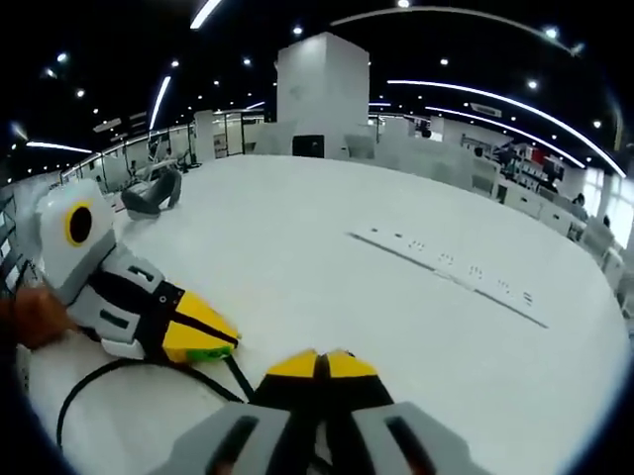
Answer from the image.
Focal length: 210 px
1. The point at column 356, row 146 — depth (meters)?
2.198 m
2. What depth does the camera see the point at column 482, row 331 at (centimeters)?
13.3 cm
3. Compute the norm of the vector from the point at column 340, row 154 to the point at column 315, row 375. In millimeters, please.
2797 mm
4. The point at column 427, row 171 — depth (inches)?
30.6 in
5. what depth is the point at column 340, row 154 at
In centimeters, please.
252.6 cm
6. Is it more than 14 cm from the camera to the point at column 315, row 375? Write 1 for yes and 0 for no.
0
